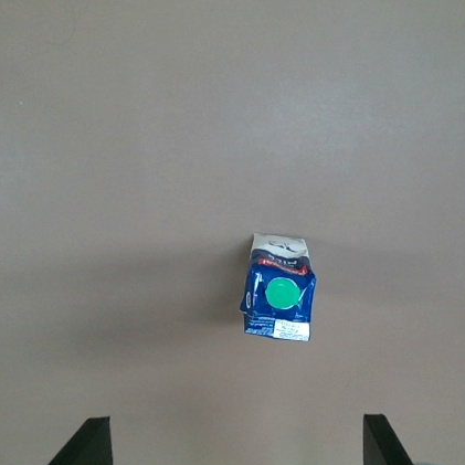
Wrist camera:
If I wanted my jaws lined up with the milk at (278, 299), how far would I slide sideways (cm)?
Looks like 2.7 centimeters to the right.
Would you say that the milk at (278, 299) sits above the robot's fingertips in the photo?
Yes.
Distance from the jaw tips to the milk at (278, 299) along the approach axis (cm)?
I'd say 27.3 centimeters.
